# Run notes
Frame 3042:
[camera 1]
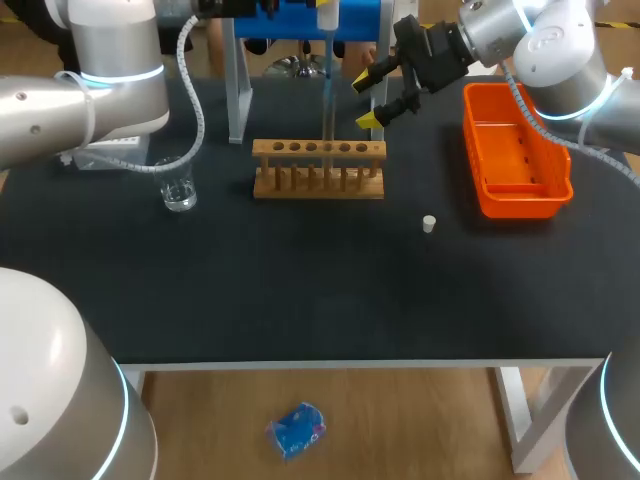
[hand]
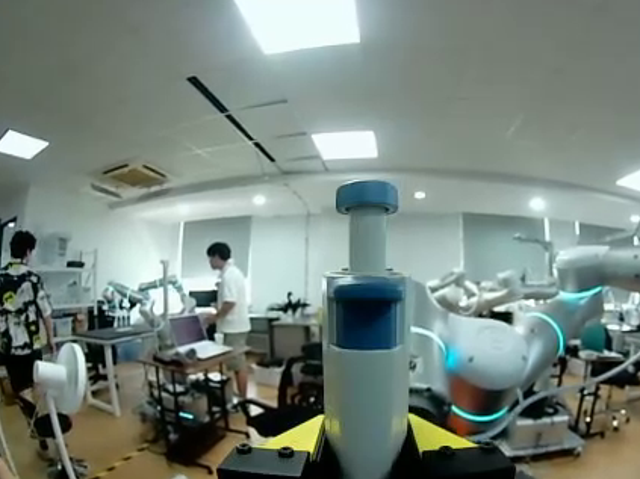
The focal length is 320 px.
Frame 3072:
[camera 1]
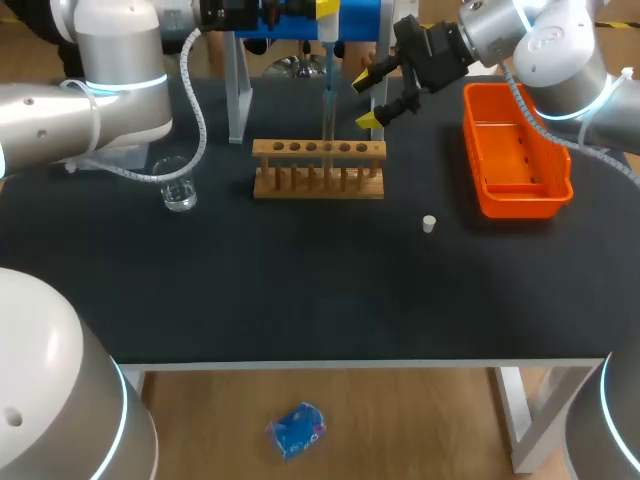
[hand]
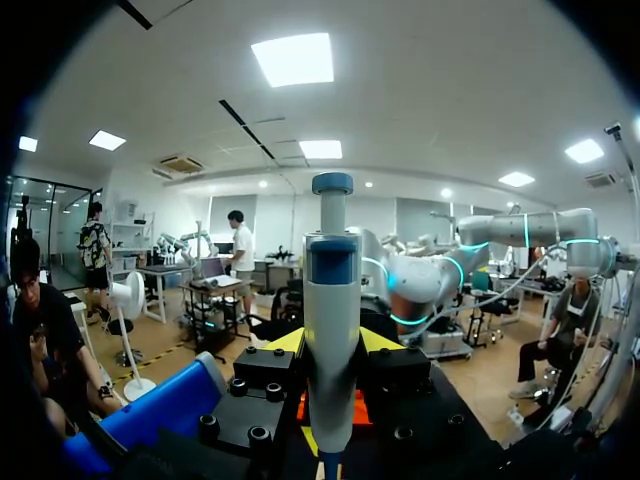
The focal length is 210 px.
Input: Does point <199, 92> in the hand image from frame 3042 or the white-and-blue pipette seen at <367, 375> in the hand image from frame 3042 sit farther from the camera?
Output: The farther one is point <199, 92> in the hand image from frame 3042.
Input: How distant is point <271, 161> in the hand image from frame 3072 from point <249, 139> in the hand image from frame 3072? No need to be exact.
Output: Roughly 0.9 m.
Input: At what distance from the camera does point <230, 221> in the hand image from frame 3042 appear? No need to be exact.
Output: 5.9 m from the camera.
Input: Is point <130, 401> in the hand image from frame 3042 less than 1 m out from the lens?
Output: nope
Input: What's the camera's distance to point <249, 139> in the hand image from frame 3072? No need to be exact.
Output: About 2.6 m from the camera.
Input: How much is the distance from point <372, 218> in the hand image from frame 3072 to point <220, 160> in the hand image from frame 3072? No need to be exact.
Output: It comes to 3.7 m.
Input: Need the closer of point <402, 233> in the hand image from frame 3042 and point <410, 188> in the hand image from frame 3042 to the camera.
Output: Point <410, 188> in the hand image from frame 3042 sits closer.
